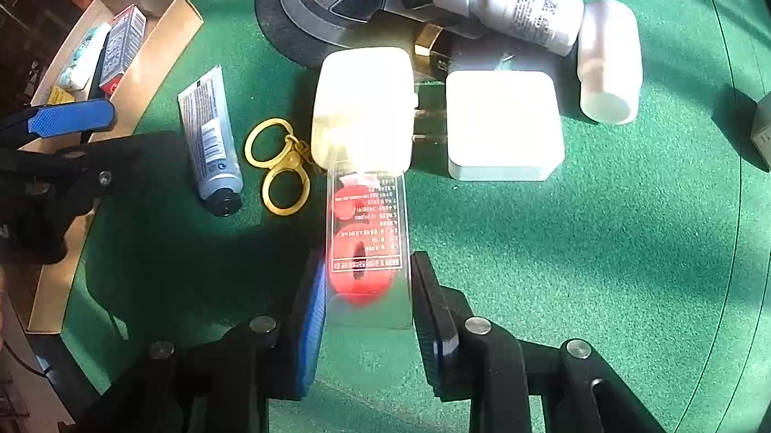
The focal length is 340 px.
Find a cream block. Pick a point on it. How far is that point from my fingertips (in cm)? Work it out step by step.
Where the fingertips would meet: at (368, 265), depth: about 12.9 cm
Cream block: at (363, 109), depth: about 15.1 cm
Forward = object depth - fingertip depth = 15.1 - 12.9 = 2.2 cm
Right of the fingertips: about -0.2 cm
Down from the fingertips: about -6.4 cm
Total distance = sqrt(forward^2 + right^2 + down^2) = sqrt(2.2^2 + (-0.2)^2 + (-6.4)^2) = 6.8 cm
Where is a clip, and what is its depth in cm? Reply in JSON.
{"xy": [280, 165], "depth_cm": 17.1}
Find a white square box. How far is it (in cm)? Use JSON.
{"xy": [501, 123], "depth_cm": 13.1}
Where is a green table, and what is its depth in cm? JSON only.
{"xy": [620, 261], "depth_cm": 12.2}
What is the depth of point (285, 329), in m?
0.077
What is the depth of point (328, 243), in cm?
11.4
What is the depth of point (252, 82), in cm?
19.9
